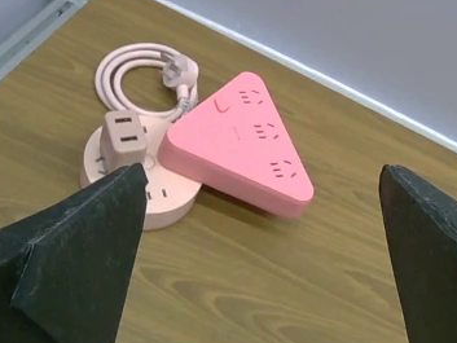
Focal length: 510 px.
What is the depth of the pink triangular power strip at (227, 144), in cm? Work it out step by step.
Actual span ~ 12.2 cm
Edges: (198, 104), (280, 216)
Apparent span = sqrt((280 - 198)**2 + (216 - 104)**2) = 139 px
Distance = focal length * actual span / apparent span = 510 * 12.2 / 139 = 44.8 cm
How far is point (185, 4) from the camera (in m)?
0.628
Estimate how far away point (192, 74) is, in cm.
50.9
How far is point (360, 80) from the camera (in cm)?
63.9
